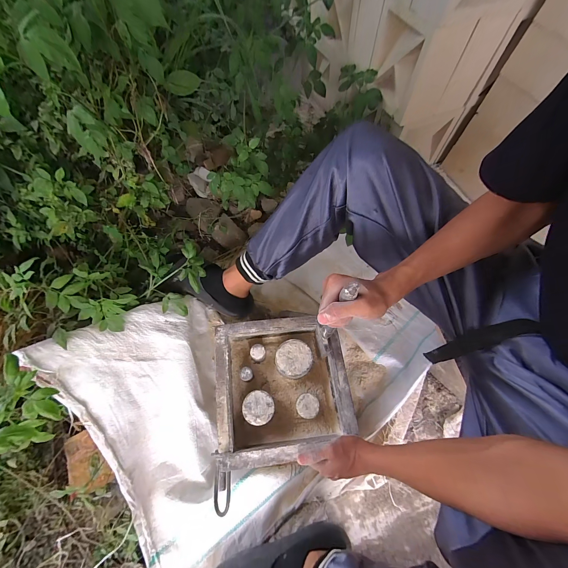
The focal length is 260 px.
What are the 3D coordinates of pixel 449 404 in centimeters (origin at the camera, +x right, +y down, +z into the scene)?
(37.6, 27.3, 58.3)

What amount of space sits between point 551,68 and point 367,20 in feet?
1.701

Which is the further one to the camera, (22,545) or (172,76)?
(172,76)

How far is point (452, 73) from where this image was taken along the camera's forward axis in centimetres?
62.9

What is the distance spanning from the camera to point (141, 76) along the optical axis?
527 millimetres

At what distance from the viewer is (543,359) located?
308 millimetres

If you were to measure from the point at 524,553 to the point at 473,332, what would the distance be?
0.252 meters

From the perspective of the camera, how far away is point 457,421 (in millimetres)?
554

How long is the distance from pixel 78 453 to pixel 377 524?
0.598 metres

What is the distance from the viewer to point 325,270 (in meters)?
0.722

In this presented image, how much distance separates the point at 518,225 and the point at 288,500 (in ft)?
1.934

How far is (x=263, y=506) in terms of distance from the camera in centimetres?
48.6

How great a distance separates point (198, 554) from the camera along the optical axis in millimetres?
461

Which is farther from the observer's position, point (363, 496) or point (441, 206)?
point (363, 496)

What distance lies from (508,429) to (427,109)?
76.8 centimetres

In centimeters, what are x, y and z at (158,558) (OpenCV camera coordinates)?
(-21.9, 47.8, 44.8)

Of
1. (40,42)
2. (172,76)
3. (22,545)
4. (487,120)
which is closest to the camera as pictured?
(40,42)

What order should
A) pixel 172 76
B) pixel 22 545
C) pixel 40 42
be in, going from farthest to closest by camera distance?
pixel 172 76
pixel 22 545
pixel 40 42

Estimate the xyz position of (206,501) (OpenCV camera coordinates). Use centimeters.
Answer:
(-13.9, 39.2, 46.3)

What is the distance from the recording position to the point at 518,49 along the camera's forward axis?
0.586 metres

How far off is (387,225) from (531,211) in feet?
0.538

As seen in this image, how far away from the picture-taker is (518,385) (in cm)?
32.1

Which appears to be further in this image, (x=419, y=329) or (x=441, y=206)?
(x=419, y=329)
